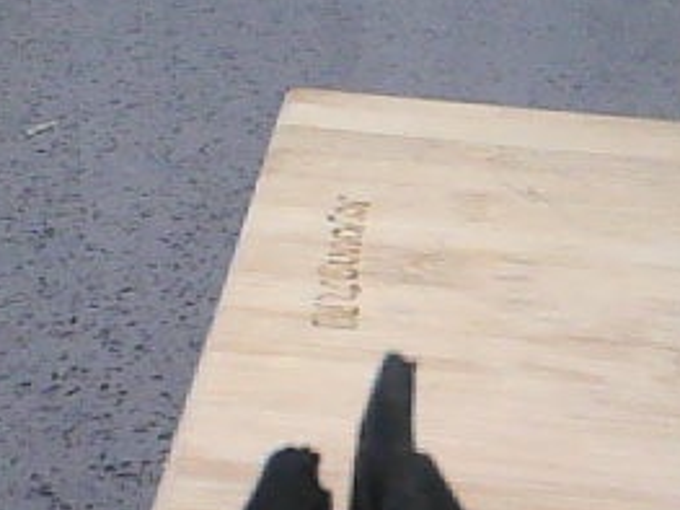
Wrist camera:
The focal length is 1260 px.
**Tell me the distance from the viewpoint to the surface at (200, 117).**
around 17.0 in

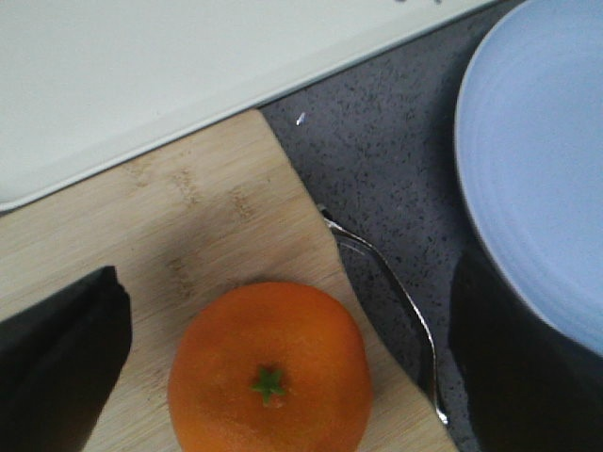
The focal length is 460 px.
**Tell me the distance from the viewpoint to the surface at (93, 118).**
around 9.5 in

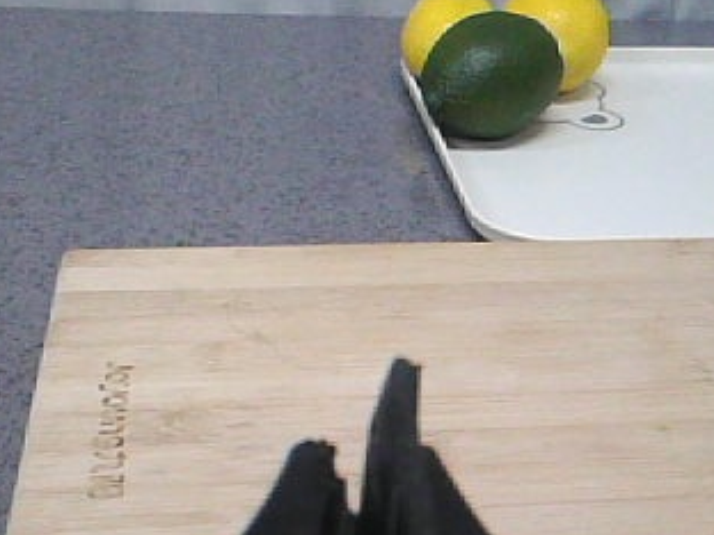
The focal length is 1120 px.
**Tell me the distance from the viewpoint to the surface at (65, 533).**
around 12.5 in

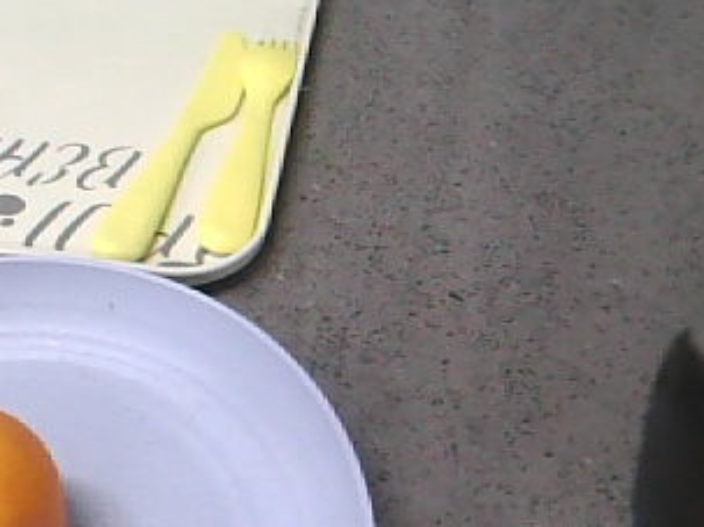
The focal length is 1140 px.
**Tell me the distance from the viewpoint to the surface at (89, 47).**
around 21.0 in

